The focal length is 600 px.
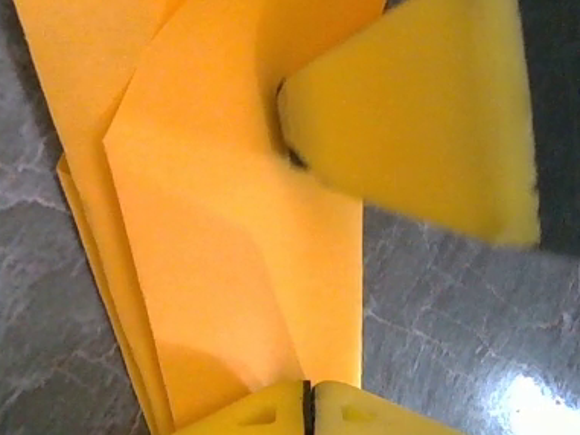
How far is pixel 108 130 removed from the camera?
0.251ft

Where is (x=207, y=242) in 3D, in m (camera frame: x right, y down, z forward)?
(-0.012, 0.003, 0.086)

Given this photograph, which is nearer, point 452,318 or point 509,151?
point 509,151

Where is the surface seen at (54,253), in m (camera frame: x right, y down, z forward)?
(-0.029, 0.004, 0.075)

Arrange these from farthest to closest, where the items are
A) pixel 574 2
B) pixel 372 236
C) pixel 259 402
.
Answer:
1. pixel 372 236
2. pixel 259 402
3. pixel 574 2

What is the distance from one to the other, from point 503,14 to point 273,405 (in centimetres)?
5.8

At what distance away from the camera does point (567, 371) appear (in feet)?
0.493

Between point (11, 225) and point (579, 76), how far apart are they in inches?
2.65

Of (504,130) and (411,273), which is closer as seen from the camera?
(504,130)

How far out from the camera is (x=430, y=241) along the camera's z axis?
11.8cm

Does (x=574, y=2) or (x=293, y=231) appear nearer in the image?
(x=574, y=2)

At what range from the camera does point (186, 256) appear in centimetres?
8.4

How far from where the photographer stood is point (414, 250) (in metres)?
0.115

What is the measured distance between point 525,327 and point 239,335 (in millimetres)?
81

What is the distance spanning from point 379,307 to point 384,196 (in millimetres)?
35

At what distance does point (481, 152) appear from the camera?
68 millimetres

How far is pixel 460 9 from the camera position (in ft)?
0.213

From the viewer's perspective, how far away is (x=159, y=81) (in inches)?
3.15

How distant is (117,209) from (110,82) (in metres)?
0.016

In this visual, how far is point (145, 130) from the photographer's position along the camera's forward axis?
7.9cm

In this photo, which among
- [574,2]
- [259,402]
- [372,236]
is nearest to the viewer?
[574,2]

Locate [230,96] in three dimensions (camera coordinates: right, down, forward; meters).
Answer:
(-0.009, -0.018, 0.087)

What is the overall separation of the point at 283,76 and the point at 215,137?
0.053ft
